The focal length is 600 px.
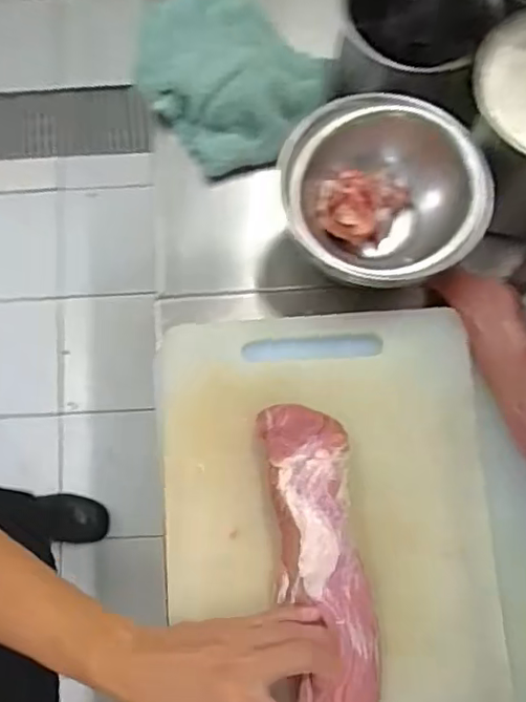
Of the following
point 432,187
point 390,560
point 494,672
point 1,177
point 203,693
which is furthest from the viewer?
point 1,177

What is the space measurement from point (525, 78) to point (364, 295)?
0.751ft

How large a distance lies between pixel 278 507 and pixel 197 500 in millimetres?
73

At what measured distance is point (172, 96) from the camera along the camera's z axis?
25.97 inches

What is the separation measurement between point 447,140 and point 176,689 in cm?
48.8

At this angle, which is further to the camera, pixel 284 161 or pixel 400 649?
pixel 284 161

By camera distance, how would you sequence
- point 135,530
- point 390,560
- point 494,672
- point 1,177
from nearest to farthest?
point 494,672, point 390,560, point 135,530, point 1,177

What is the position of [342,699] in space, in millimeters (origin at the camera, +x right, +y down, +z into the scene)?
(58, 249, 395)

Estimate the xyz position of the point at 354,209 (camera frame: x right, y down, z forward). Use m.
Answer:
(0.077, -0.115, 0.574)

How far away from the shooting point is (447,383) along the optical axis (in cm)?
51.9

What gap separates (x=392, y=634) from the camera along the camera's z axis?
46.4cm

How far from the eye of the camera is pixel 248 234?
5.821 ft

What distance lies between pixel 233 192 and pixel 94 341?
0.55m

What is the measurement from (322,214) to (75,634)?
0.43 metres

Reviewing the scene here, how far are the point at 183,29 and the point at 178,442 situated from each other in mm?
442

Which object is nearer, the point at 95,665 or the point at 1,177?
the point at 95,665

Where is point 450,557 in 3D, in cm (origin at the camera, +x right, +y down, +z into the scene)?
(15.3, 17.1, 48.5)

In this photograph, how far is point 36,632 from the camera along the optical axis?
0.35 meters

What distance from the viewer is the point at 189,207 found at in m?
1.75

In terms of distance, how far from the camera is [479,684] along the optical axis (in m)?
0.43

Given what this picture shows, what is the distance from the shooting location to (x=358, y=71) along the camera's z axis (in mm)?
618

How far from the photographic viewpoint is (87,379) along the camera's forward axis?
1.49 m

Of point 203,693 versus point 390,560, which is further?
point 390,560
